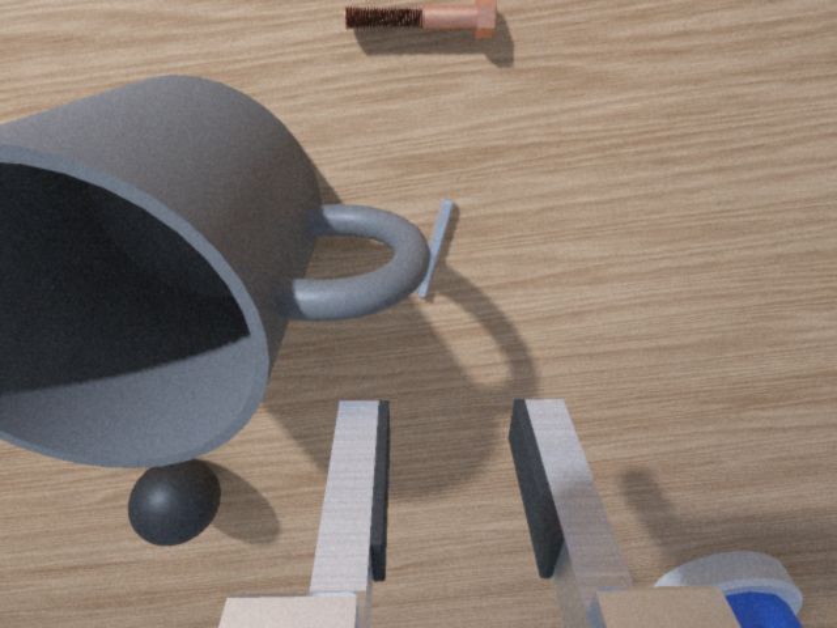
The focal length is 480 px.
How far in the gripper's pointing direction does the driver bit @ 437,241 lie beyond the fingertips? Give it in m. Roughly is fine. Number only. 0.08
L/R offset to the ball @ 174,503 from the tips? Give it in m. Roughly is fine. left: 0.11
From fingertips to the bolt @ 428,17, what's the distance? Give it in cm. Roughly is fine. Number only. 11
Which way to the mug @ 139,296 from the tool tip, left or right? left
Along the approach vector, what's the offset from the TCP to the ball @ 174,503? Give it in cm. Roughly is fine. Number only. 5
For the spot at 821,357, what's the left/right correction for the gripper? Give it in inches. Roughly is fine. right: 7
